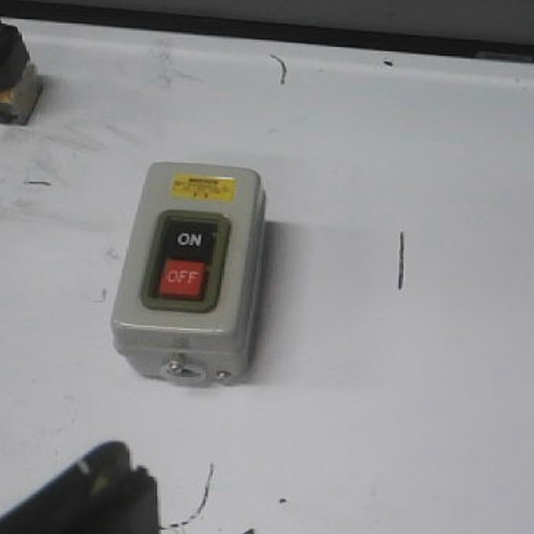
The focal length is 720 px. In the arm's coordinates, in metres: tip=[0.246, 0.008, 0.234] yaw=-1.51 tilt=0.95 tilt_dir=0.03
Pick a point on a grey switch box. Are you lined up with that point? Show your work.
Grey switch box: at (185, 300)
Where the gripper would land, going straight down: below the image
Error right in the image ≈ -0.079 m
Error up in the image ≈ 0.133 m
Image right, in the arm's axes = (cos(yaw), sin(yaw)) = (cos(-1.51), sin(-1.51)) = (0.061, -0.998)
Image up, in the arm's axes = (-sin(yaw), cos(yaw)) = (0.998, 0.061)
Move = error right × image right + error up × image up = -0.079 × (0.061, -0.998) + 0.133 × (0.998, 0.061) = (0.128, 0.087) m
New position = tip + move = (0.246, 0.008) + (0.128, 0.087) = (0.374, 0.095) m
Distance to move = √(0.128² + 0.087²) = 0.155 m
Lined up (within 0.02 m)? 0.155 ≥ 0.02, so no
